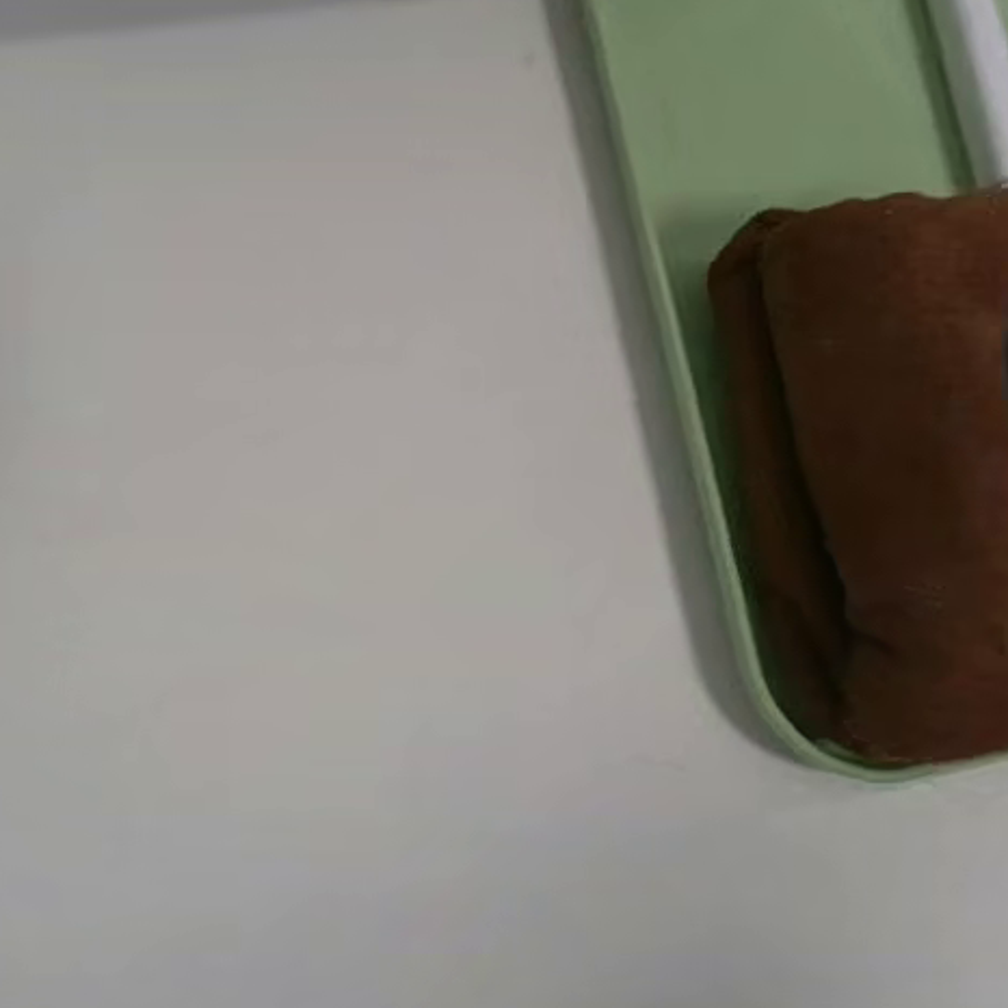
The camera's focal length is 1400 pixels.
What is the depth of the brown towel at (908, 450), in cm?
31.0
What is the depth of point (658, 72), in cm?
38.4
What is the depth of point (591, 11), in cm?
37.3
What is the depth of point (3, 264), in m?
0.344
